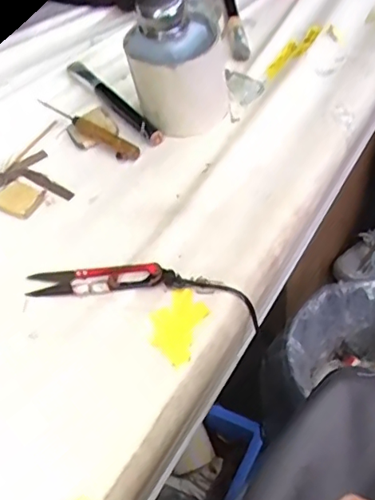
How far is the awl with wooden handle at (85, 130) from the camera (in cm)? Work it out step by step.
Endpoints: (38, 99), (136, 159)
Actual size ≈ 10.1 cm
Size in the image = sqrt((136 - 38)^2 + (159 - 99)^2) = 115 px
Focal length ≈ 550 px
Distance from the camera = focal length * actual size / size in the image = 550 * 10.1 / 115 = 48.3 cm
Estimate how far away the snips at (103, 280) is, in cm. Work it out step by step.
Endpoints: (27, 292), (161, 280)
Actual size ≈ 9.7 cm
Size in the image = sqrt((161 - 27)^2 + (292 - 280)^2) = 135 px
Distance from the camera = focal length * actual size / size in the image = 550 * 9.7 / 135 = 39.5 cm
